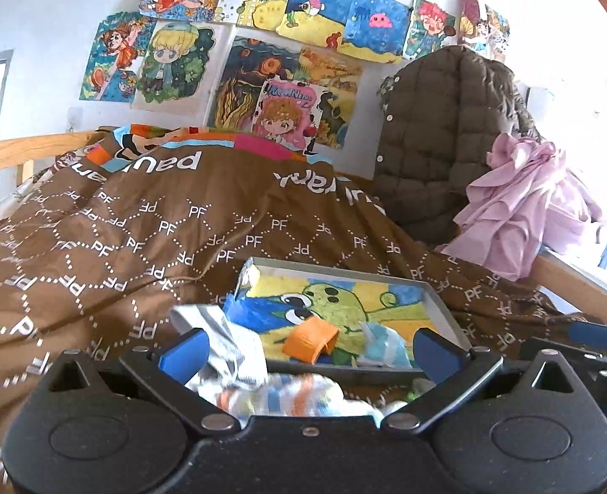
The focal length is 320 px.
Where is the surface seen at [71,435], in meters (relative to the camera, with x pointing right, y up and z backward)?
(-0.049, -0.039, -0.044)

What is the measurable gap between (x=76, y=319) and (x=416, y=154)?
2.918ft

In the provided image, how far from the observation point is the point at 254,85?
103.1 cm

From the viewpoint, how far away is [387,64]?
42.59 inches

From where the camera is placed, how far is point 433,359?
110 mm

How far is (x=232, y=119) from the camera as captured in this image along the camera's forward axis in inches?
41.69

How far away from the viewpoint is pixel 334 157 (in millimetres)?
1187

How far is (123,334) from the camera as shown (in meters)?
0.312

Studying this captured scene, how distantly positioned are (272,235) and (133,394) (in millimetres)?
552

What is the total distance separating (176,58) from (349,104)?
68.0cm

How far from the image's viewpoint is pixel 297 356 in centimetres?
34.0

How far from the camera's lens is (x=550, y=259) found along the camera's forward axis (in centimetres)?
50.6

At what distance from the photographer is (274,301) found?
1.642ft

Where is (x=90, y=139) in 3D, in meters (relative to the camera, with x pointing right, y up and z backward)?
(-0.664, 0.337, -0.776)

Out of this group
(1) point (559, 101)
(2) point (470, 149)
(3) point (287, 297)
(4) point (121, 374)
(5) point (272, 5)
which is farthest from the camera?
(1) point (559, 101)

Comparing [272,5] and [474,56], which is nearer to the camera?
[474,56]

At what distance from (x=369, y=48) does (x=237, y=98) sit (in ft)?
1.806

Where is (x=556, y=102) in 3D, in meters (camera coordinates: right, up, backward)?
(1.320, 0.773, -1.130)

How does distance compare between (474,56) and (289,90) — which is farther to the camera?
(289,90)

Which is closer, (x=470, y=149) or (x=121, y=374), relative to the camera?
(x=121, y=374)

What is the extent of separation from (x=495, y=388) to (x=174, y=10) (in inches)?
51.77

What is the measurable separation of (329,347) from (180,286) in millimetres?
238

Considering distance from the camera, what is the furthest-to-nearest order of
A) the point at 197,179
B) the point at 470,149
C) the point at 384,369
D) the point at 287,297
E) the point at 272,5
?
the point at 272,5, the point at 470,149, the point at 197,179, the point at 287,297, the point at 384,369
